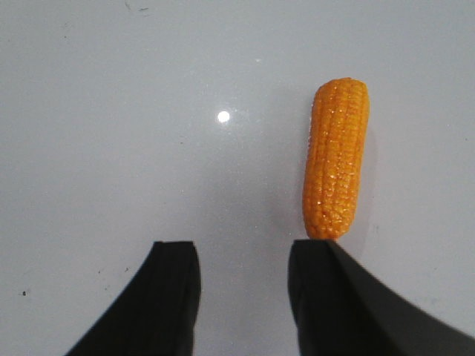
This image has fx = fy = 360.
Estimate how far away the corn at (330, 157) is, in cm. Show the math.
Actual span ≈ 3.8 cm
Opposite edges: (308, 155), (361, 161)
Span in the image = √((361 − 308)² + (161 − 155)²) = 53 px
Depth = focal length × actual span ÷ span in the image = 360 × 3.8 ÷ 53 = 25.8 cm
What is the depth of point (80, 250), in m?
0.310
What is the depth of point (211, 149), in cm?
32.9
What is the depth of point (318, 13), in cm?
37.1
